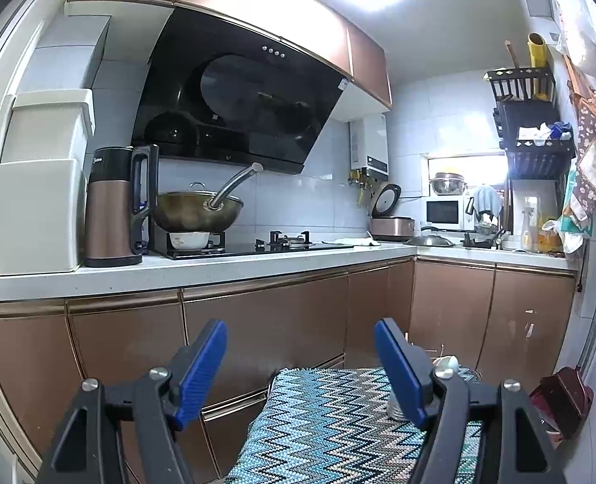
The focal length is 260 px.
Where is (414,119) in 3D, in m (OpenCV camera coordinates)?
(0.939, -1.007, 1.758)

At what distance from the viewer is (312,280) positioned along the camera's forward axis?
0.76 m

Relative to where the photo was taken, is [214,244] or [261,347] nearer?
[261,347]

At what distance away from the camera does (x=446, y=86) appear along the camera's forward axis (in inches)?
59.32

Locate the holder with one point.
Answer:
[399,409]

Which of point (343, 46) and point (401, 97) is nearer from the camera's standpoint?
point (343, 46)

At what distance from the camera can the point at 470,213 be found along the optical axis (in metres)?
1.26

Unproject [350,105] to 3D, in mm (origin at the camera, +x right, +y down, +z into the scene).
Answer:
(317, -847, 1408)

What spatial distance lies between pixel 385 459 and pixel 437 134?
2.02 meters

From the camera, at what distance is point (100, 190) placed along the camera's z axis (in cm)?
41.3

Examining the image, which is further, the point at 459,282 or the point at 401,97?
the point at 401,97

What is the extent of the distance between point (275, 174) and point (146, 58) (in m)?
0.94

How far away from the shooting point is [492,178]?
1.40m

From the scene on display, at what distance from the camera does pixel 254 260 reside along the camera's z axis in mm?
611

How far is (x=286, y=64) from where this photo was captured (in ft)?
2.89

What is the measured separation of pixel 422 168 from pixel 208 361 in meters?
2.03

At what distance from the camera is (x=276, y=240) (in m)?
1.03

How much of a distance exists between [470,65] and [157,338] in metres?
2.38
